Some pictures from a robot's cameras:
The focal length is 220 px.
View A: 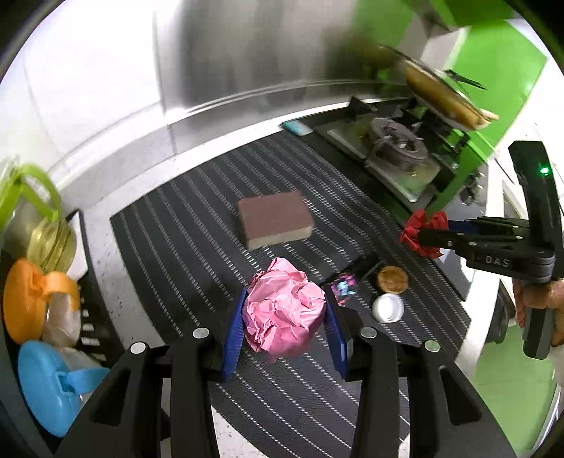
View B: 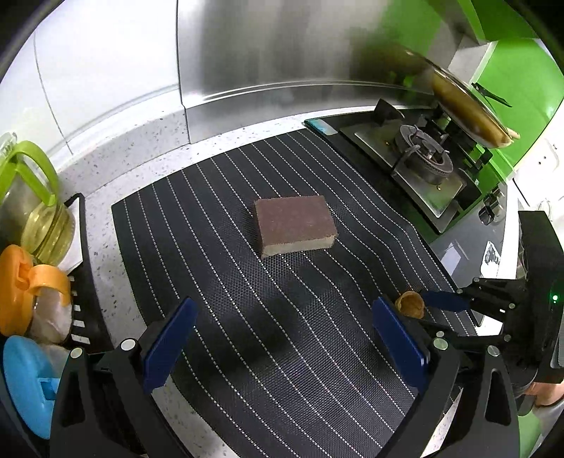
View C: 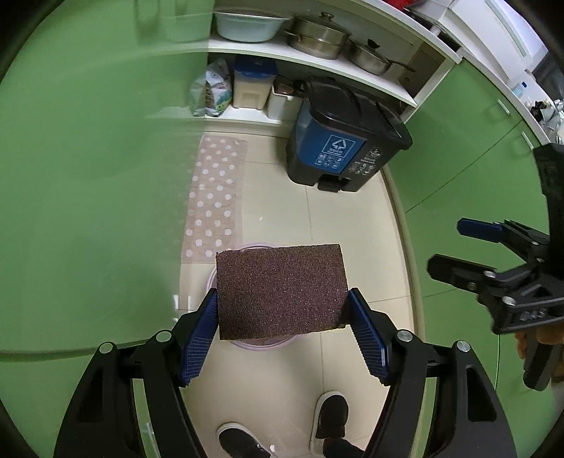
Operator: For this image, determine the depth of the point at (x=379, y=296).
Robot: ~794 mm
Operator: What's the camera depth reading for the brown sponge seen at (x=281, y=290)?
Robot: ~109 mm
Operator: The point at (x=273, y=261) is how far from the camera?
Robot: ~114 mm
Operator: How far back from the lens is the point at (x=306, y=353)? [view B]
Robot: ~163 mm
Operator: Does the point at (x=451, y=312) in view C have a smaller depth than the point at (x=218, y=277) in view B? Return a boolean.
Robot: False
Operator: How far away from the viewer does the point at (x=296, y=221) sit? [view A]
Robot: ~220 mm
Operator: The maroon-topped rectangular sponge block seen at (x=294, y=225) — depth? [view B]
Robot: ~192 mm
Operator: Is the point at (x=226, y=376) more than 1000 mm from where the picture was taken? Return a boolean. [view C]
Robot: False
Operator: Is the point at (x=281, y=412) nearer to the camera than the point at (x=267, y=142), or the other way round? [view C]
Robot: The point at (x=281, y=412)
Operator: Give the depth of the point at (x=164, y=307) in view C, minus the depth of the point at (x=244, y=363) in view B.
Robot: 272 mm
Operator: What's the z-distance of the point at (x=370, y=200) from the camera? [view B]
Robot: ~259 mm
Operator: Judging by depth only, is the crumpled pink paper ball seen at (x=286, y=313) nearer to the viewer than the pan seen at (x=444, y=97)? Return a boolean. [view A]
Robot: True
